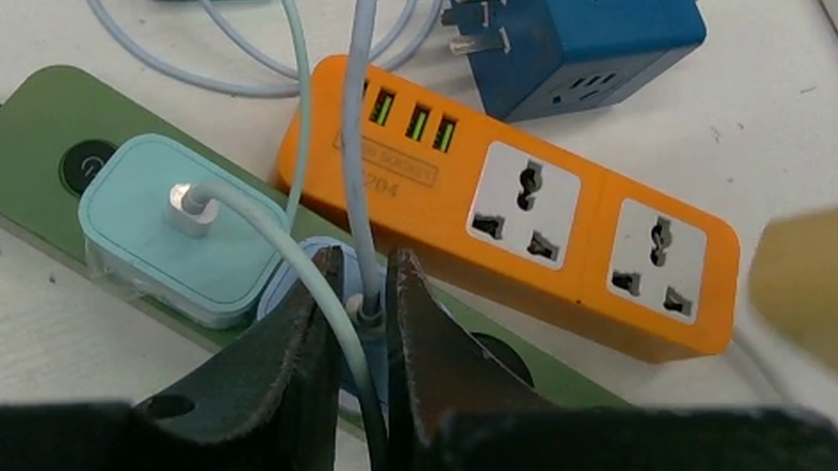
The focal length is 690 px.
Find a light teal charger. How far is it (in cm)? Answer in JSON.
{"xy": [169, 233], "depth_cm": 14.7}
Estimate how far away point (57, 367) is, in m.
0.195
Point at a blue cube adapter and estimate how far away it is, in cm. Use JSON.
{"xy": [583, 0], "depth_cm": 22.0}
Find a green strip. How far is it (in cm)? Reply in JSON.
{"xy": [25, 143], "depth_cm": 18.6}
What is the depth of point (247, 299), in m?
0.147
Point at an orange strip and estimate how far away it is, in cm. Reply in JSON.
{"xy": [538, 214], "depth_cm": 22.1}
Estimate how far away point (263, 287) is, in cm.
15.0
